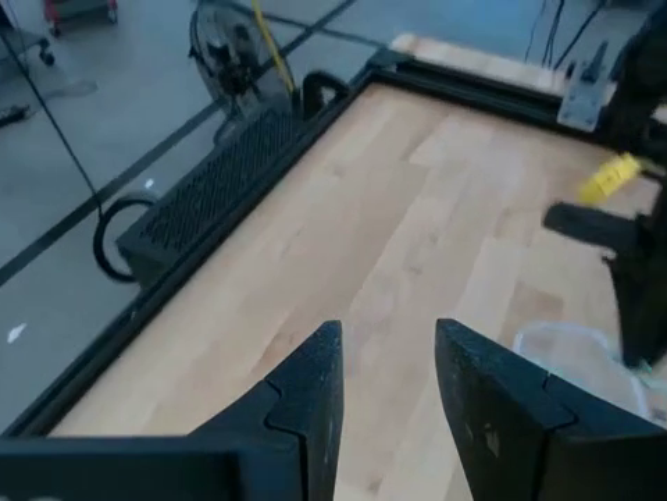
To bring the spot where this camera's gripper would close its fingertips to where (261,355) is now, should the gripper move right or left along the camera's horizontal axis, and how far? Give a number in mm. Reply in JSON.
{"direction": "left", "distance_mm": 78}

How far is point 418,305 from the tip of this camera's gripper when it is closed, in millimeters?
349

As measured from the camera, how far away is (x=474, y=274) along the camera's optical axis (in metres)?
0.473

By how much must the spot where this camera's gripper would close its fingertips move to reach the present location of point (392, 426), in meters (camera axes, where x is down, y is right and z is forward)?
(0.126, 0.036, 0.262)

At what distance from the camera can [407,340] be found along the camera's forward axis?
1.387 feet

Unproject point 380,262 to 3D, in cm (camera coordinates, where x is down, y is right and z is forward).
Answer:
(1.3, 5.0, 48.5)

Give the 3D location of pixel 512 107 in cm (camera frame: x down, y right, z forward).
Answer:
(-20.8, 26.1, 65.0)

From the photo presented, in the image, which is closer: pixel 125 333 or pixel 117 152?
pixel 125 333

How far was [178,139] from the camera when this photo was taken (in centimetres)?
207.7

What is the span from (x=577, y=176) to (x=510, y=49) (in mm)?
2453

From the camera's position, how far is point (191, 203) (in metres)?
0.943

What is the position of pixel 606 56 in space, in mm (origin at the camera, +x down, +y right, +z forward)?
(-313, 441, 712)

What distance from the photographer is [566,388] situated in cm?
6.8

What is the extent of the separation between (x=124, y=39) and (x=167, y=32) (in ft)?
0.832

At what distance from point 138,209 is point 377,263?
1216 mm

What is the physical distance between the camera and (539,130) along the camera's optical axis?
63.7cm

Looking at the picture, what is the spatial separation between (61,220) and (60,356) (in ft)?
2.050

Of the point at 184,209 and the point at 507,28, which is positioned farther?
the point at 507,28

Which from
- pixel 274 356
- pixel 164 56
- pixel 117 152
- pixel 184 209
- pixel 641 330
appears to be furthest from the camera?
pixel 164 56

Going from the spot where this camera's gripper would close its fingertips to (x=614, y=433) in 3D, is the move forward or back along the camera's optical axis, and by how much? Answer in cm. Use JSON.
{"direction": "back", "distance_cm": 5.4}

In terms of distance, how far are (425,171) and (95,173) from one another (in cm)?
178.9

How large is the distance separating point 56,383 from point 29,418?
31mm

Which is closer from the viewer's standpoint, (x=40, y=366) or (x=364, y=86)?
(x=364, y=86)

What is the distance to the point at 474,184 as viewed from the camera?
1.856 ft

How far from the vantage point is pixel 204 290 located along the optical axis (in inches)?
18.25

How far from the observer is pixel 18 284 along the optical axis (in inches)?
61.42

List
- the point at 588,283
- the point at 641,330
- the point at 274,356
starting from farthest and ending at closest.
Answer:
the point at 588,283 > the point at 274,356 > the point at 641,330
